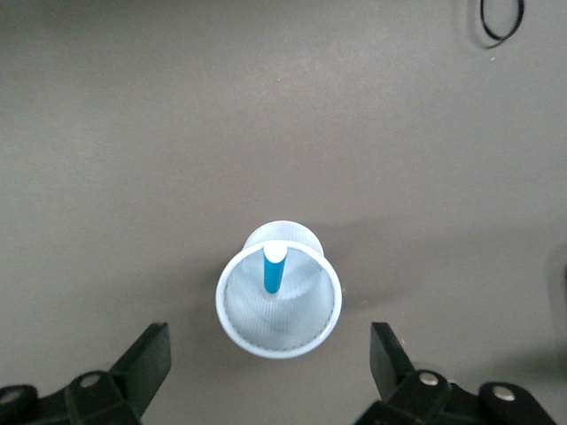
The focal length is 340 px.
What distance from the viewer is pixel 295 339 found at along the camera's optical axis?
0.868 feet

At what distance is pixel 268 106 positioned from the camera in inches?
12.59

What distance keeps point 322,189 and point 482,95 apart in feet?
0.58

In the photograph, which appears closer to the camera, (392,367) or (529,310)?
(392,367)

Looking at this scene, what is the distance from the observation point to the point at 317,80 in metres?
0.32

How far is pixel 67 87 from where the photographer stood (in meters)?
0.31

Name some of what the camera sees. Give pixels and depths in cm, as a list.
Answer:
- cup (268, 345): 25.6 cm
- marker (274, 270): 23.2 cm

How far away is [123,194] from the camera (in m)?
0.33

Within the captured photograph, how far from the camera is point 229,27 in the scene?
1.014 ft

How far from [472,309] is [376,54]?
273mm

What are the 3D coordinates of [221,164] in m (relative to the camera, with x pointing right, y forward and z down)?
(-0.061, 0.327, -0.047)

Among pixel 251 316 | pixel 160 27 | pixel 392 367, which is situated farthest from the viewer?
pixel 160 27

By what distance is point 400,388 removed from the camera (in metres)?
0.10

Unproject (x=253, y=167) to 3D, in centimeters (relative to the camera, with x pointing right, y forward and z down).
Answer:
(-3.1, 32.8, -4.4)

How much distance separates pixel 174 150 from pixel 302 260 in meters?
0.16

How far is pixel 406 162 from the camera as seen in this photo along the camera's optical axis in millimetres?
330

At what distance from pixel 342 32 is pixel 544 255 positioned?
0.984 feet
